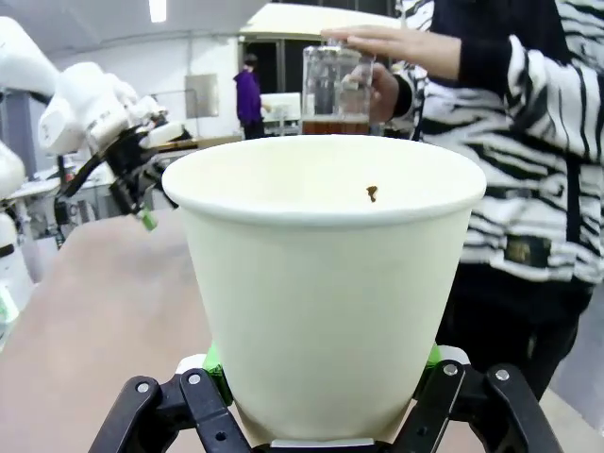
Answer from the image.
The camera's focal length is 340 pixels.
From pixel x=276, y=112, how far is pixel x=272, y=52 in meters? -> Approximately 2.09 meters
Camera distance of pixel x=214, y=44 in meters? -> Approximately 5.57 meters
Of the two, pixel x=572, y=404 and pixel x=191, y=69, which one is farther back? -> Pixel x=191, y=69
